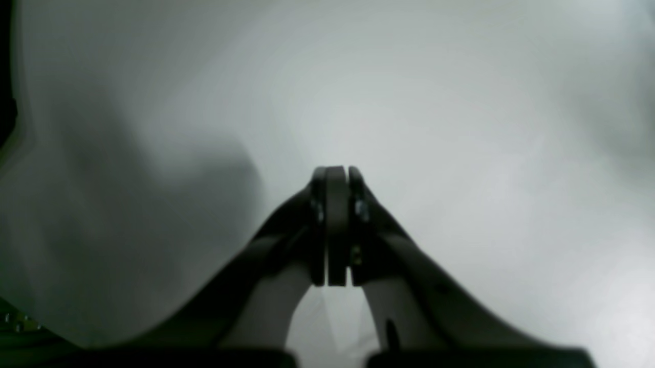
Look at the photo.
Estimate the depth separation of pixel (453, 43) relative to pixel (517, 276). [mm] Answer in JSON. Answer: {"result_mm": 36}
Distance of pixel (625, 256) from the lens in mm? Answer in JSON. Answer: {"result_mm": 149}
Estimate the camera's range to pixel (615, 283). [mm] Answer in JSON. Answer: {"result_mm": 149}
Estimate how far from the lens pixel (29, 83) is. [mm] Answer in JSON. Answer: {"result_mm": 279}
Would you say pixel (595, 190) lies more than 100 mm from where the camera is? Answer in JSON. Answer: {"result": true}
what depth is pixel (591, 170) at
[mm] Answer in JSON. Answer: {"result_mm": 161}
